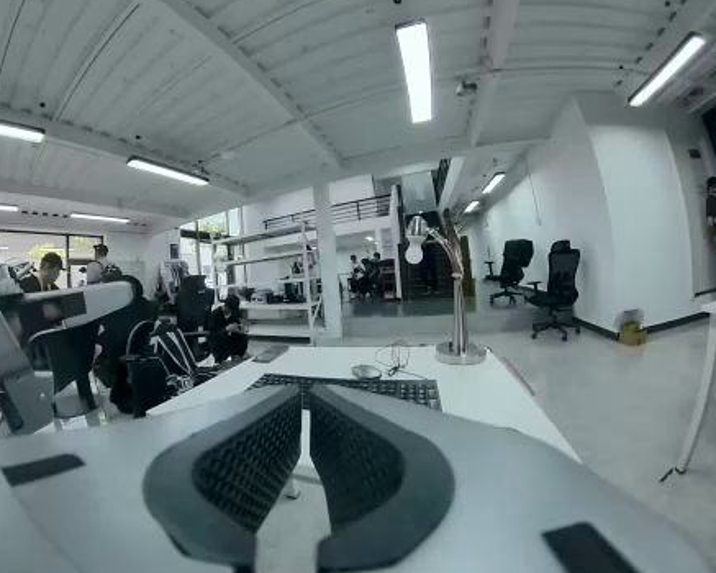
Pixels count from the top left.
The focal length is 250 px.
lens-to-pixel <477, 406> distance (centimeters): 50.3
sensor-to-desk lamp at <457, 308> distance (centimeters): 75.2
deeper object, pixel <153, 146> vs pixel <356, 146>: pixel <356, 146>
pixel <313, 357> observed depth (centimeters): 87.5
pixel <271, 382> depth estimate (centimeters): 67.0
